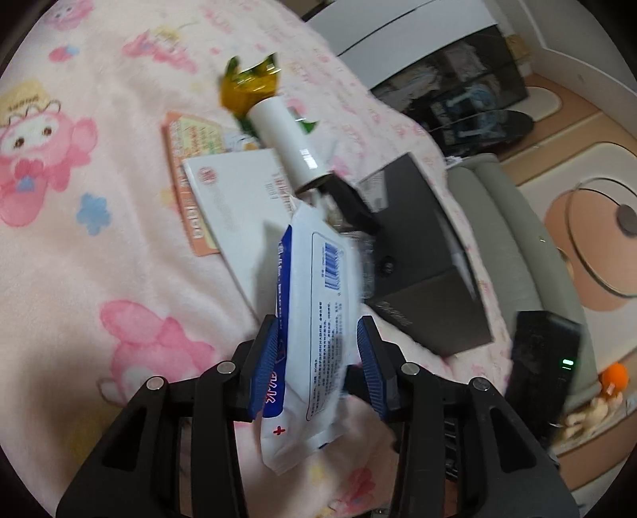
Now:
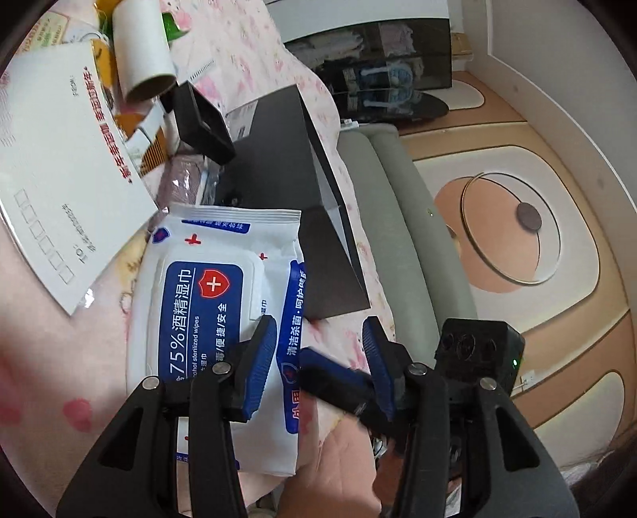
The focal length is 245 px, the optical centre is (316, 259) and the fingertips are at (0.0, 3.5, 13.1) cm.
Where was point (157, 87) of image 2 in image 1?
[316, 182]
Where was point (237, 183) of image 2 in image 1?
[388, 249]
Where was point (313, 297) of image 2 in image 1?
[445, 337]
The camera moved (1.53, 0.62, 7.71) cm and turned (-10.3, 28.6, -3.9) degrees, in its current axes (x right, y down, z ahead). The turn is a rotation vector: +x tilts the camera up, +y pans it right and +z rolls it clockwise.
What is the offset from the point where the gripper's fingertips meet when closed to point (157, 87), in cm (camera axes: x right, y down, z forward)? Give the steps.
Match in image 1: (316, 182)
Lens distortion: too large to triangulate
Estimated depth ≈ 11.9 cm
Right of the camera ≈ -11.9 cm
Down from the camera ≈ -12.9 cm
From the fingertips = (right, down, depth) − fingertips = (-11.9, -12.9, 11.9) − (0.0, 3.5, 13.1) = (-11.9, -16.4, -1.2) cm
If I closed now, would that point be between the fingertips? no
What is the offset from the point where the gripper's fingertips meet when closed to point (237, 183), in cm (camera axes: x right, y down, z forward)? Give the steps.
Match in image 1: (388, 249)
Lens distortion: too large to triangulate
Estimated depth ≈ 20.3 cm
Right of the camera ≈ -7.0 cm
Down from the camera ≈ -6.8 cm
From the fingertips = (right, down, depth) − fingertips = (-7.0, -6.8, 20.3) − (0.0, 3.5, 13.1) = (-7.0, -10.3, 7.2) cm
If I closed now, would that point be between the fingertips? no
